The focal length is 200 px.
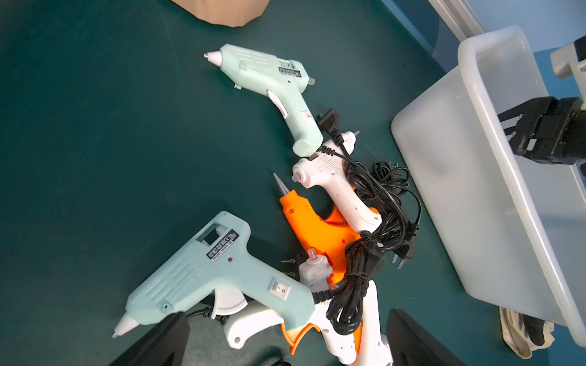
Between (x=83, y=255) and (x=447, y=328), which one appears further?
(x=447, y=328)

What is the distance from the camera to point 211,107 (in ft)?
0.662

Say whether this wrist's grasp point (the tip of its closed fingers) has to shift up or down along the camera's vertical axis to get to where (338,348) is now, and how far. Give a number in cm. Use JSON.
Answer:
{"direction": "down", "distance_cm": 8.1}

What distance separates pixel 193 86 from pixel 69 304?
0.611ft

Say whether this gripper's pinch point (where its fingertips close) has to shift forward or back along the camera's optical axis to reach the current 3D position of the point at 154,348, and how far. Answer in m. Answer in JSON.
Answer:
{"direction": "back", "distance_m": 0.021}

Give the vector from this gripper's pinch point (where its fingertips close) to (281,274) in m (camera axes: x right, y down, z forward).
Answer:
(-0.006, 0.007, 0.069)

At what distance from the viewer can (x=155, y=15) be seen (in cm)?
19.1

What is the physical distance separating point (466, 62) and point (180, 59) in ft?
0.943

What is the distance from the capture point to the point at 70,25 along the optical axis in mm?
162

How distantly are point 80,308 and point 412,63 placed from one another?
1.805ft

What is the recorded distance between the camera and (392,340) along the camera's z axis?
80mm

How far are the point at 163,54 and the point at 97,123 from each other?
0.082m

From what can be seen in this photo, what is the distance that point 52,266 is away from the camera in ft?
0.452

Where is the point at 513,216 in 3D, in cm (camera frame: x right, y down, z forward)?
(26.7, 2.0, 24.3)

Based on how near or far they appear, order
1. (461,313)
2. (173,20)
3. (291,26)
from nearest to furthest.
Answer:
1. (173,20)
2. (291,26)
3. (461,313)

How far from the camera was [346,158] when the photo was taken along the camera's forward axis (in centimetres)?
22.5

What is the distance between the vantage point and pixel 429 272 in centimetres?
32.0

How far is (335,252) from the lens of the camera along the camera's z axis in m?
0.212

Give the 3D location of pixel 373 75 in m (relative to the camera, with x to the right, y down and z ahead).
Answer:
(0.135, -0.183, 0.329)

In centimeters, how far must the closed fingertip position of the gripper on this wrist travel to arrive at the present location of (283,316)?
7.1

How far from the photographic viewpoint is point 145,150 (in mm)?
172

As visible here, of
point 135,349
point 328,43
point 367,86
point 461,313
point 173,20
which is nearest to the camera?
point 135,349

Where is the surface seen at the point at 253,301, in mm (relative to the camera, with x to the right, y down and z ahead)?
(-30, 82, 172)

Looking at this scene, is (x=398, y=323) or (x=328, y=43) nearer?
(x=398, y=323)

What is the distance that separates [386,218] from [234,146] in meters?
0.174

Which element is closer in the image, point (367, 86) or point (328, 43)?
point (328, 43)

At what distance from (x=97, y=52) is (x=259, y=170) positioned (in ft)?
0.518
